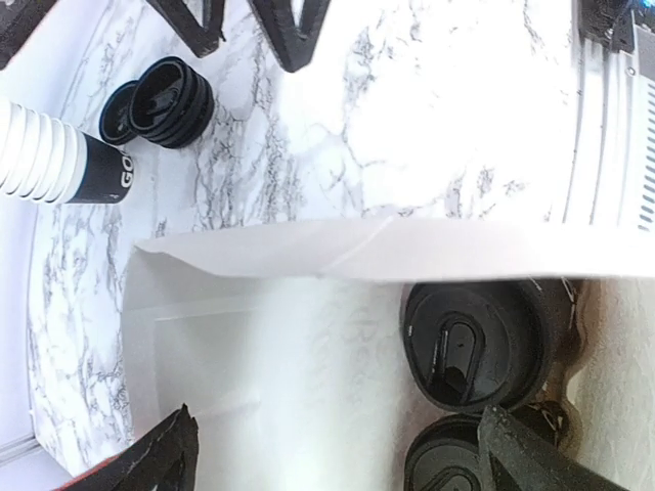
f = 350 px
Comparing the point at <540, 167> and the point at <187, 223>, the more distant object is the point at <187, 223>.
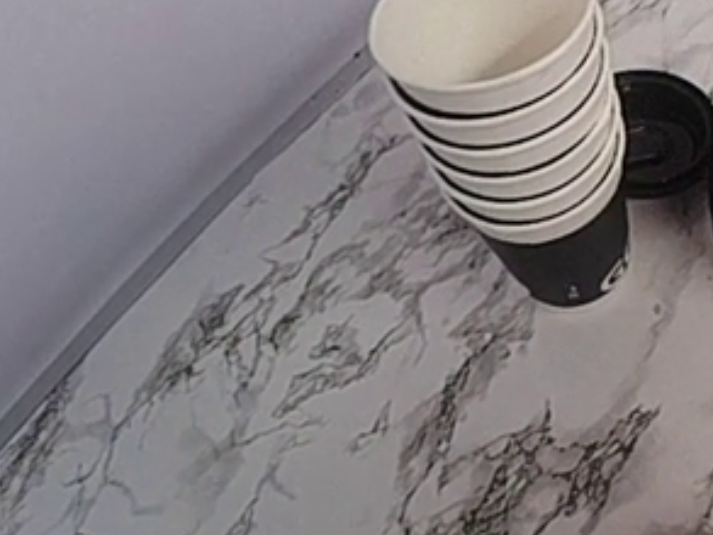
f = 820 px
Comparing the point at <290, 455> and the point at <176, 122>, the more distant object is the point at <176, 122>.
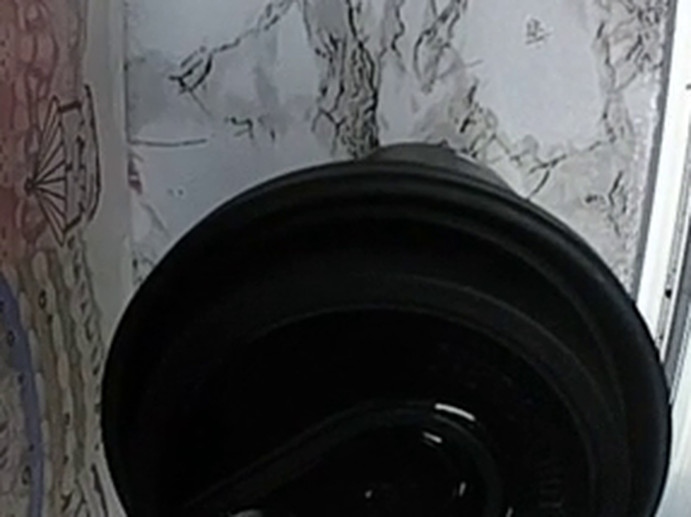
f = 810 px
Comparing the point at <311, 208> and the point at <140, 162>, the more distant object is the point at <140, 162>.
